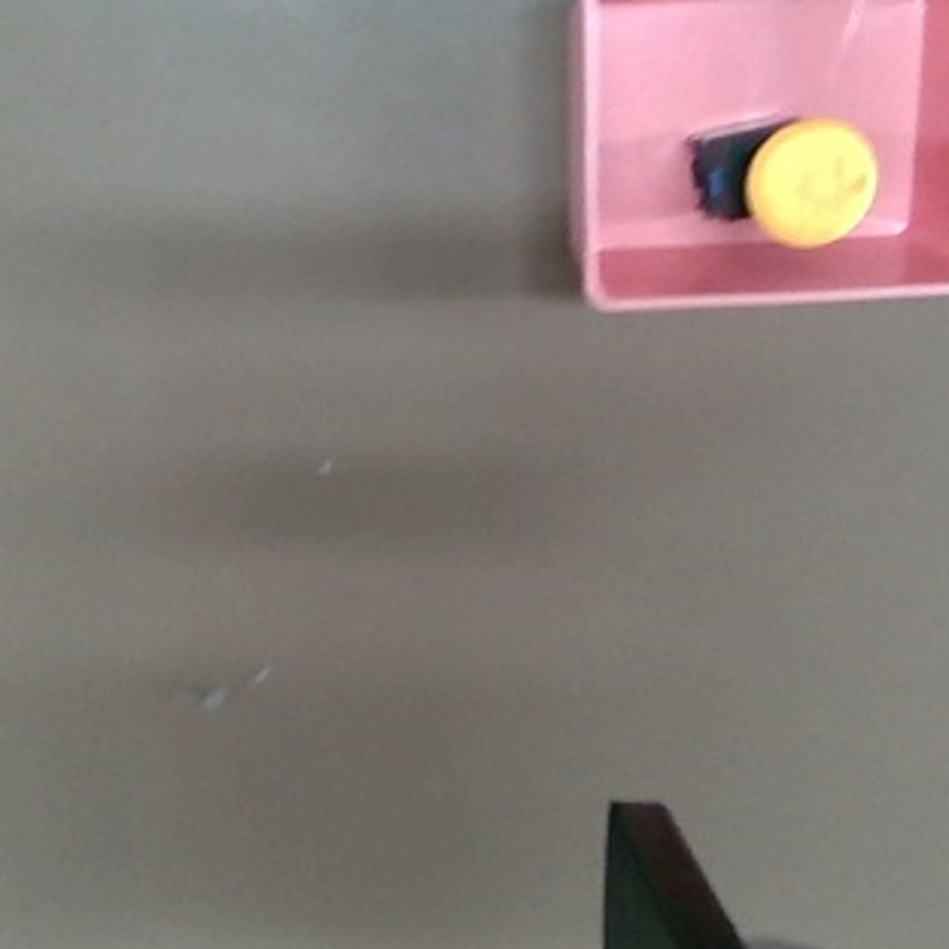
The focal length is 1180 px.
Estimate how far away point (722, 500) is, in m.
0.474
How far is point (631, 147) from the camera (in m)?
0.437
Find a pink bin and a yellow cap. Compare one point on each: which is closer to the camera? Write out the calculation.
Pink bin: at (910, 41), depth ≈ 42.7 cm
Yellow cap: at (810, 177), depth ≈ 36.1 cm
Comparison: 36.1 < 42.7
Closer: yellow cap
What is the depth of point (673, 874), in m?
0.127
